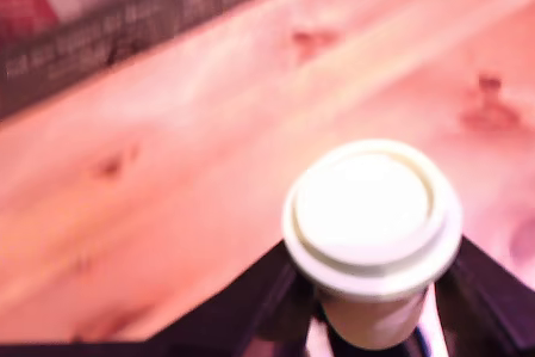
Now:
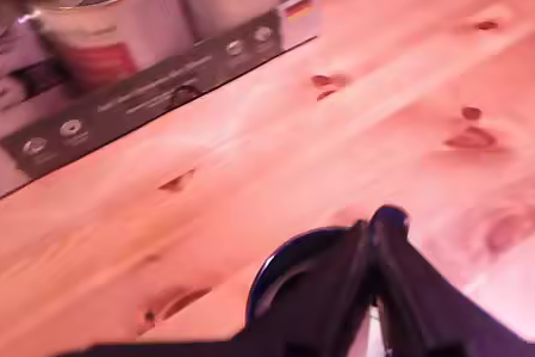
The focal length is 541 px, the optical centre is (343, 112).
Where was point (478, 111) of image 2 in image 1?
[498, 81]
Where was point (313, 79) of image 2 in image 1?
[295, 35]
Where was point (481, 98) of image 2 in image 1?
[502, 63]
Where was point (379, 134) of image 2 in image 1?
[375, 107]
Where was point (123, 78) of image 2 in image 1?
[40, 31]
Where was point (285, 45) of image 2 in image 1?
out of view
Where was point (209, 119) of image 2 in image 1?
[160, 84]
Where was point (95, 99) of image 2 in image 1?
[3, 60]
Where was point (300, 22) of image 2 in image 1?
out of view
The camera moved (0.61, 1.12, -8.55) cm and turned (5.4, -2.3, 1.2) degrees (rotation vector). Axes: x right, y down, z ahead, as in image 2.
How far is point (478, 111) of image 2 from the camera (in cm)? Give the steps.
Same point in image 1: (498, 81)
Lens distortion: small
Corrected for the turn = (498, 81) rotated by (-5.4, 2.3, -1.2) degrees = (521, 128)
Disparity in x = 521 - 478 = 43 px
Pixels from centre = 521 - 343 = 178 px
Depth = (focal length * move right - pixels from centre * move ahead) / disparity = (541 * 0.61 - 178 * (-8.55)) / 43 = (330.01 - (-1521.9)) / 43 = 1851.91 / 43 = 43.1 cm
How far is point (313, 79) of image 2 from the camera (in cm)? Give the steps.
Same point in image 1: (295, 35)
Lens distortion: small
Corrected for the turn = (295, 35) rotated by (-5.4, 2.3, -1.2) degrees = (316, 87)
Disparity in y = 87 - 79 = 8 px, too small to triangulate
Depth by eye: about 45.2 cm
